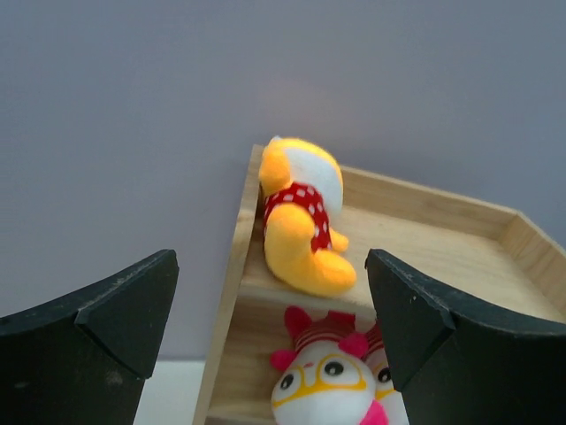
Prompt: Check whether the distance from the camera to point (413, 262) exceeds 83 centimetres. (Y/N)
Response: N

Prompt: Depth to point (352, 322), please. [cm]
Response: around 48.5 centimetres

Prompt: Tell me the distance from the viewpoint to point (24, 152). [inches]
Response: around 17.0 inches

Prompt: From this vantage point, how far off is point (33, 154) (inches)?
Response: around 17.1 inches

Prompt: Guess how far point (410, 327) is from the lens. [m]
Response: around 0.099 metres

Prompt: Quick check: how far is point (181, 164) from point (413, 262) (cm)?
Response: around 32.3 centimetres

